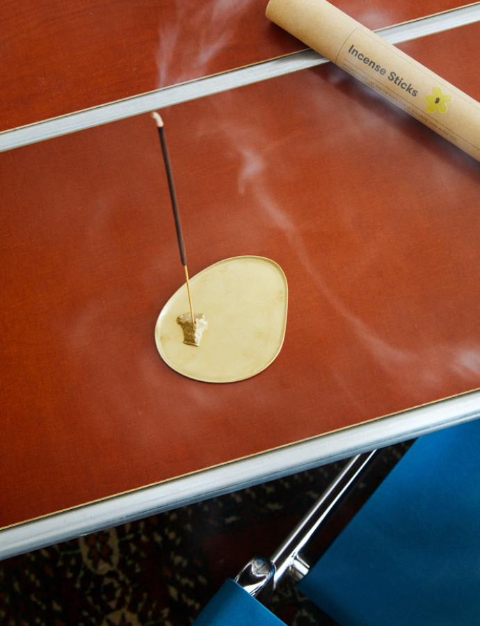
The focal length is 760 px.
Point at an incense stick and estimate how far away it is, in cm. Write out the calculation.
Pixel: (174, 203)
Edges: (154, 111), (193, 322)
Span in pixels = √((193 - 154)² + (322 - 111)²) = 215 px
Physical span ≈ 15.4 cm
Distance from the camera = focal length · physical span / span in pixels = 760 · 15.4 / 215 = 54.4 cm
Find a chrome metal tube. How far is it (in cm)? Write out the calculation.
Pixel: (317, 518)
Edges: (274, 586), (374, 450)
Span in pixels = √((374 - 274)² + (586 - 450)²) = 169 px
Physical span ≈ 19.3 cm
Distance from the camera = focal length · physical span / span in pixels = 760 · 19.3 / 169 = 86.8 cm
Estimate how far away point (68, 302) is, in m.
0.716
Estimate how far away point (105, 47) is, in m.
0.784
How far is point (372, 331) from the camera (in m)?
0.698
